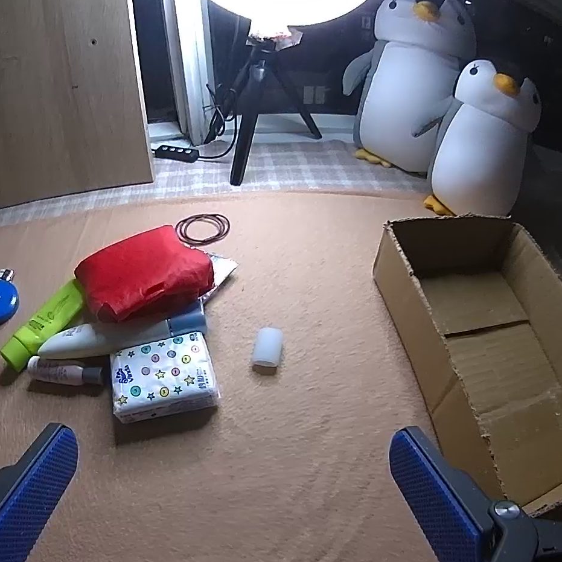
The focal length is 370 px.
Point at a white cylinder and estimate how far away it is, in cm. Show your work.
Location: (268, 346)
Edges: (265, 366), (270, 327)
Span in pixels = sqrt((270 - 265)^2 + (366 - 327)^2) = 39 px
Physical span ≈ 3.2 cm
Depth = focal length * physical span / span in pixels = 370 * 3.2 / 39 = 30.4 cm
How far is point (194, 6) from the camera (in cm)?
36.3
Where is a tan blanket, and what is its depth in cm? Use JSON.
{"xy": [241, 542], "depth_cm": 21.2}
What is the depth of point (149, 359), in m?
0.267
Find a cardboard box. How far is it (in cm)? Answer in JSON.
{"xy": [517, 379], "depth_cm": 25.6}
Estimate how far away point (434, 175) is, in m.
0.373
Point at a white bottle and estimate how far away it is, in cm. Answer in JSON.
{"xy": [50, 370], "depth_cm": 28.0}
